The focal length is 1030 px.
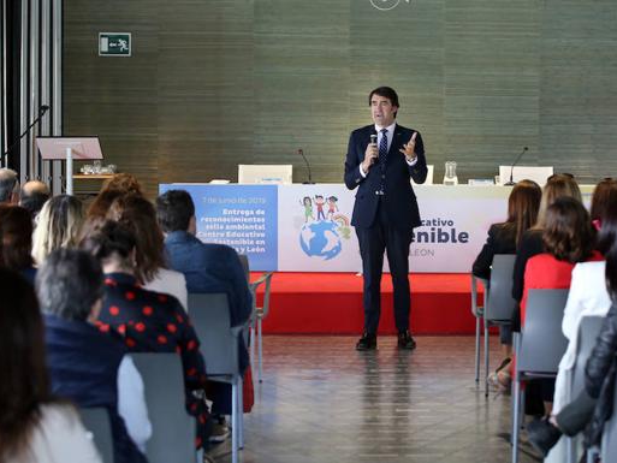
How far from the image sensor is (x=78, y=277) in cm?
252

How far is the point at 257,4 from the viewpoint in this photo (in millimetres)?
12540

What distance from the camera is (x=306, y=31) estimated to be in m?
12.5

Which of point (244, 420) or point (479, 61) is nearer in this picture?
point (244, 420)

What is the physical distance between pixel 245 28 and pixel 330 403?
738 centimetres

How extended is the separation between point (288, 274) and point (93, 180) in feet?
11.5

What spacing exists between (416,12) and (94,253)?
970 centimetres

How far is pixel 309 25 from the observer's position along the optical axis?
12.5 m

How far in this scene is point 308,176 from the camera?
41.0 feet

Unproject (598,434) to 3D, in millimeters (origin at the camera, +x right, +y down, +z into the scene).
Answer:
(928, 651, 3289)

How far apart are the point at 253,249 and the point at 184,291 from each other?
18.4 feet

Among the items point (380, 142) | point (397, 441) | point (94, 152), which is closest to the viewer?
point (397, 441)

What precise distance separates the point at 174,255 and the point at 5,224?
939 millimetres

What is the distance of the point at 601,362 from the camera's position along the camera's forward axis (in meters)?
3.23

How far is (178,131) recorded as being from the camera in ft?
41.4

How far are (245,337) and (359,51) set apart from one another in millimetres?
7571

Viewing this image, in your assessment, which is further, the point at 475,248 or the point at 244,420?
the point at 475,248

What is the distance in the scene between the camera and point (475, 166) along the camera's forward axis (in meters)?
12.4

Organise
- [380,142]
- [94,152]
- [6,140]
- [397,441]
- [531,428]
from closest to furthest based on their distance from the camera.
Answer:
[531,428], [397,441], [380,142], [94,152], [6,140]

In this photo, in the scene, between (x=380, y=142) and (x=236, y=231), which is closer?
(x=380, y=142)

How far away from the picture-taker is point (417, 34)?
12.5 metres

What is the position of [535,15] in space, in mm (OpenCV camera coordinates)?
(2751, -2620, 12451)

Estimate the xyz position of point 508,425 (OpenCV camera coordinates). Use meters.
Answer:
(1.09, 1.05, 5.60)
